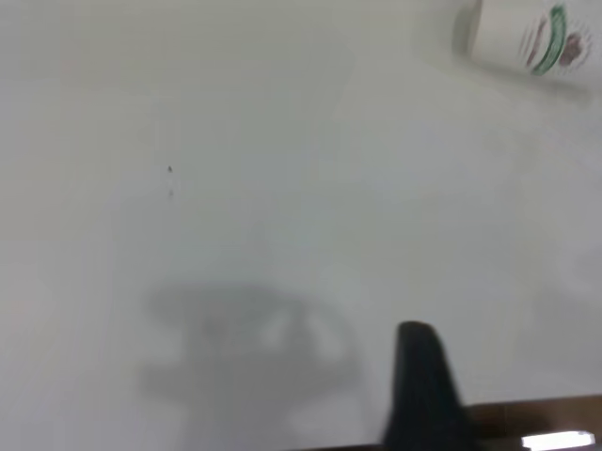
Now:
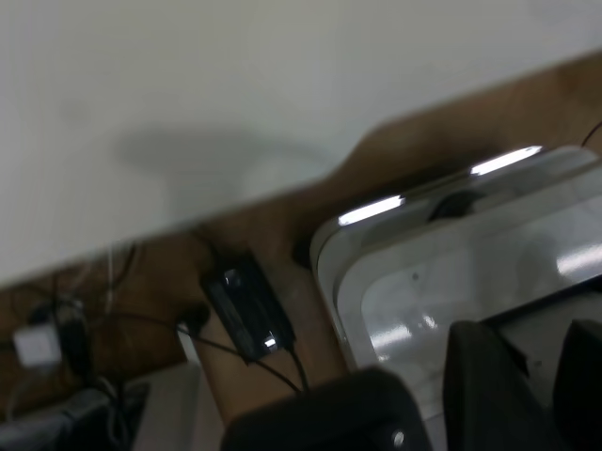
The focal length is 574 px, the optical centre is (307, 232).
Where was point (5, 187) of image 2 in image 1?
[129, 383]
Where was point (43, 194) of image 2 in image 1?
[159, 397]
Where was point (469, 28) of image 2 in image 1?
[562, 345]
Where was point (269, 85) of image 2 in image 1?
[377, 349]
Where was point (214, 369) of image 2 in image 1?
out of view
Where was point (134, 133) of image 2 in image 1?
[252, 363]
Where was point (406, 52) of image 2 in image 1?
[503, 351]
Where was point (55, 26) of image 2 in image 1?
[218, 263]
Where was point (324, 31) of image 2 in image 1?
[435, 317]
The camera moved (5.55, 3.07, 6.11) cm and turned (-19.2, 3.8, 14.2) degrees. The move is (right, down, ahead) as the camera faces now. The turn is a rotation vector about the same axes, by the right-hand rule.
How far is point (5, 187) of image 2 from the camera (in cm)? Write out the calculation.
In image 1: (129, 383)
Lens distortion: small
With the camera's turn undone = (129, 383) rotated by (19.2, -3.8, -14.2) degrees = (113, 233)
Disparity in x = 113 - 5 = 108 px
Pixels from centre = 113 - 307 = -194 px
Depth = (focal length · move right - pixels from centre · move ahead) / disparity = (574 · 5.55 - (-194) · 6.11) / 108 = (3185.7 - (-1185.34)) / 108 = 4371.04 / 108 = 40.5 cm
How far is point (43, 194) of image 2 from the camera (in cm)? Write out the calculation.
In image 1: (159, 397)
Lens distortion: small
With the camera's turn undone = (159, 397) rotated by (19.2, -3.8, -14.2) degrees = (146, 238)
Disparity in x = 146 - 43 = 103 px
Pixels from centre = 146 - 307 = -161 px
Depth = (focal length · move right - pixels from centre · move ahead) / disparity = (574 · 5.55 - (-161) · 6.11) / 103 = (3185.7 - (-983.71)) / 103 = 4169.41 / 103 = 40.5 cm
